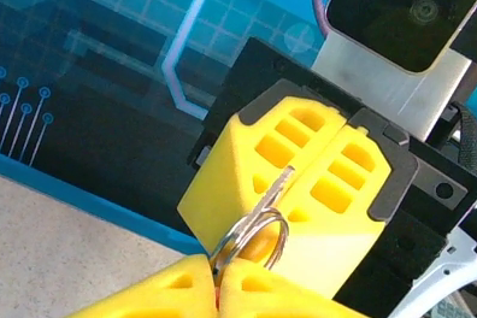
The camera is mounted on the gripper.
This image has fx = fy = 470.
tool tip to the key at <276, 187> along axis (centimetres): 2.6
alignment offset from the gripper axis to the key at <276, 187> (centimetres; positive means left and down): -1.4, -0.6
